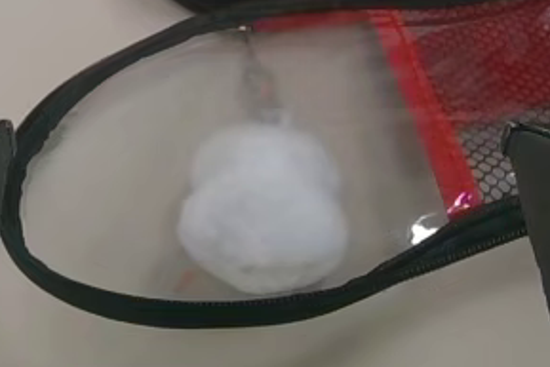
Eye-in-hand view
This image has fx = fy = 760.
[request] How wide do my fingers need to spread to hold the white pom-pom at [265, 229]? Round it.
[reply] 0.05 metres
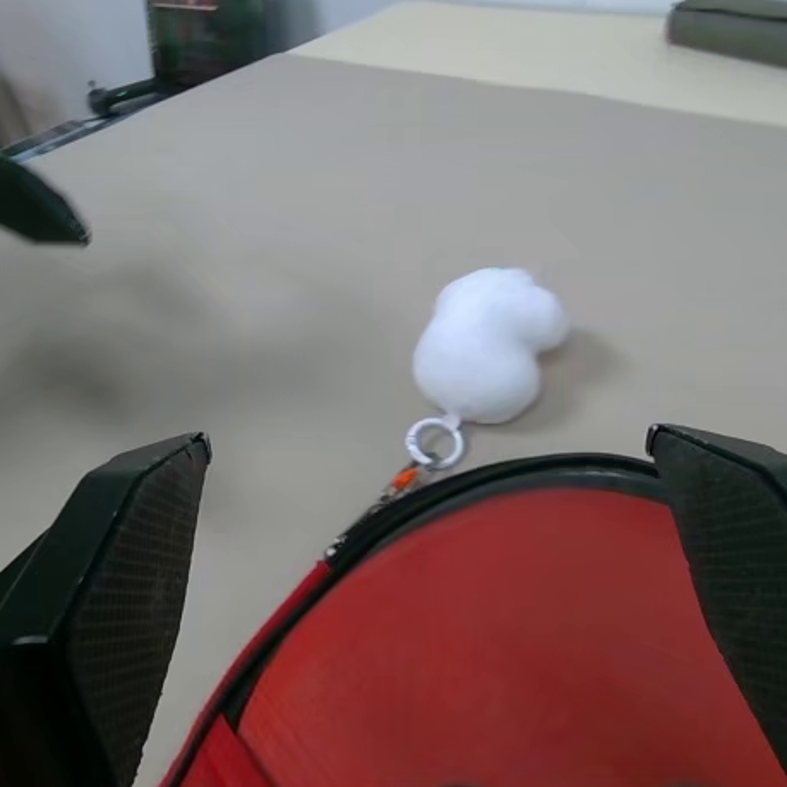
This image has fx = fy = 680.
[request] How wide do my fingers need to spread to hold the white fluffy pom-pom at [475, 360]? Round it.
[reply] 0.04 metres
